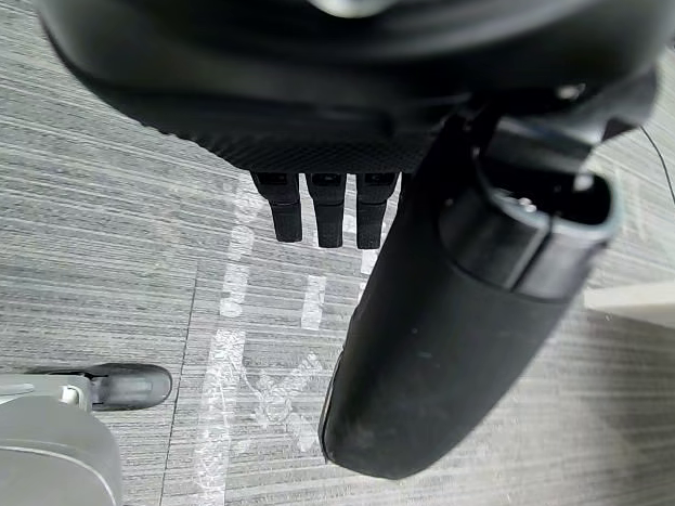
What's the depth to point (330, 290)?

0.680 m

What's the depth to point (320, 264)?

0.683 m

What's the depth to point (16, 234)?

0.470 m

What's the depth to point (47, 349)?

0.465 m

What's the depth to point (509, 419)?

0.821 m

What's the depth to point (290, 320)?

0.635 m

